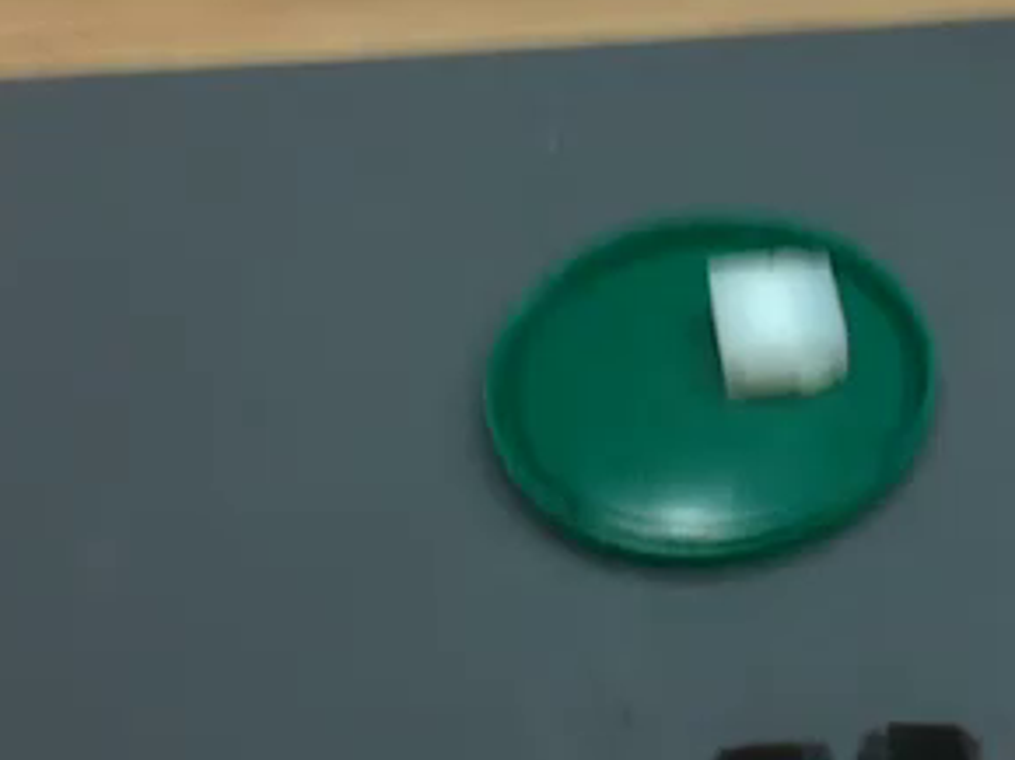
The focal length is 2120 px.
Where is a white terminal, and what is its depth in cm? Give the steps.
Location: (778, 330)
Endpoints: (715, 328), (844, 318)
Apparent size = sqrt((844 - 715)**2 + (328 - 318)**2) = 129 px
True size ~ 2.6 cm
Depth = focal length * true size / apparent size = 2120 * 2.6 / 129 = 42.7 cm
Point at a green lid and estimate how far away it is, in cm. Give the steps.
Location: (705, 394)
Endpoints: (484, 392), (932, 392)
Apparent size = 932 - 484 = 448 px
True size ~ 8.7 cm
Depth = focal length * true size / apparent size = 2120 * 8.7 / 448 = 41.2 cm
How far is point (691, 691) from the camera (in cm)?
37.2
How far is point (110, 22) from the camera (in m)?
0.514
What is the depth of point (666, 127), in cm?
47.2
